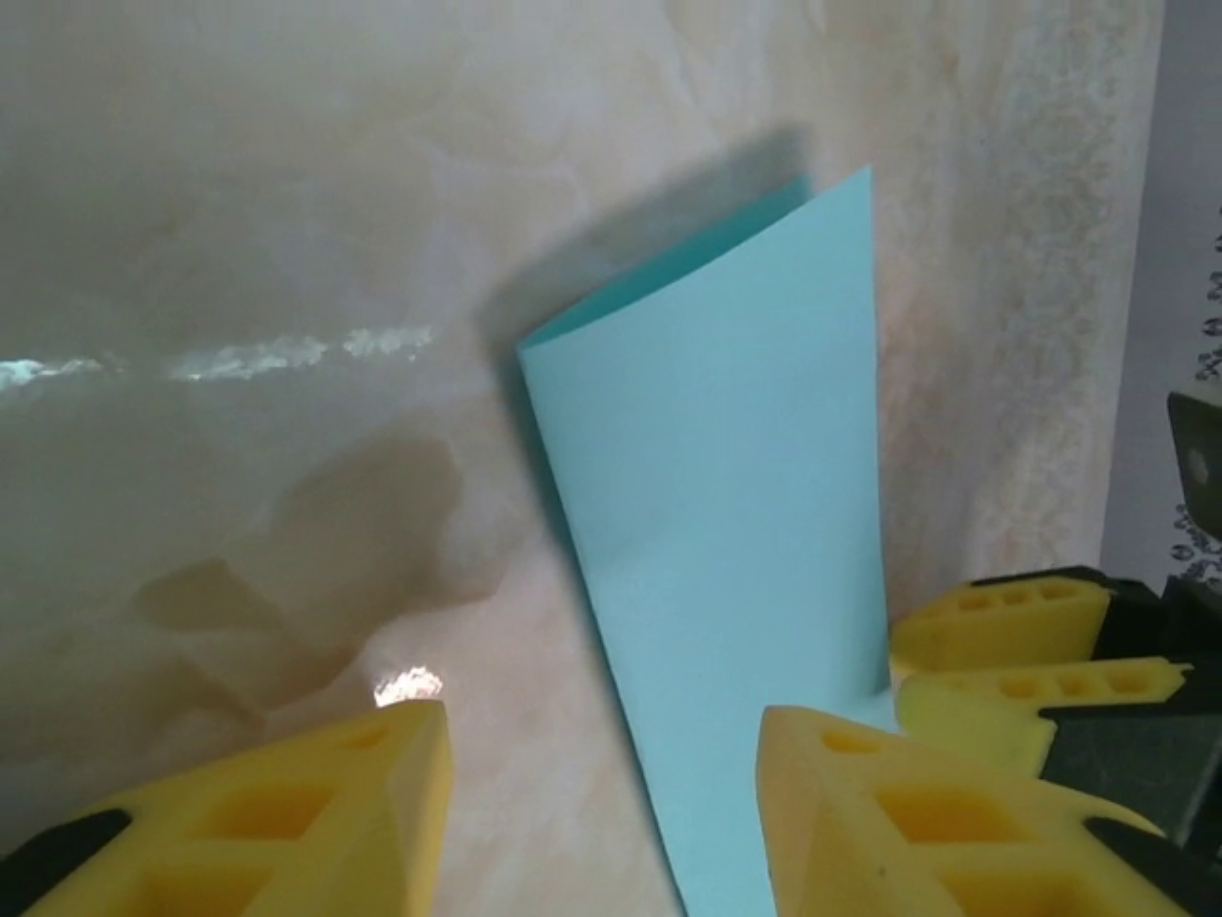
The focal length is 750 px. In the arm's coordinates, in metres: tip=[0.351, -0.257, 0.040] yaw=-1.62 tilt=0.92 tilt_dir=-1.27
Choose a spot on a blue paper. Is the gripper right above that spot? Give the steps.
Blue paper: pixel (701, 392)
Where the gripper would land: (481, 684)
Gap right in the image ≈ 0.050 m
Gap up in the image ≈ 0.040 m
Image right, in the arm's axes = (cos(yaw), sin(yaw)) = (cos(-1.62), sin(-1.62)) = (-0.049, -0.999)
Image up, in the arm's axes = (-sin(yaw), cos(yaw)) = (0.999, -0.049)
Move = gap right × image right + gap up × image up = 0.050 × (-0.049, -0.999) + 0.040 × (0.999, -0.049) = (0.038, -0.052) m
Target = tip + move = (0.351, -0.257) + (0.038, -0.052) = (0.389, -0.309) m
Length of the move = √(0.038² + (-0.052)²) = 0.064 m
Lined up (within 0.02 m)? 0.064 ≥ 0.02, so no
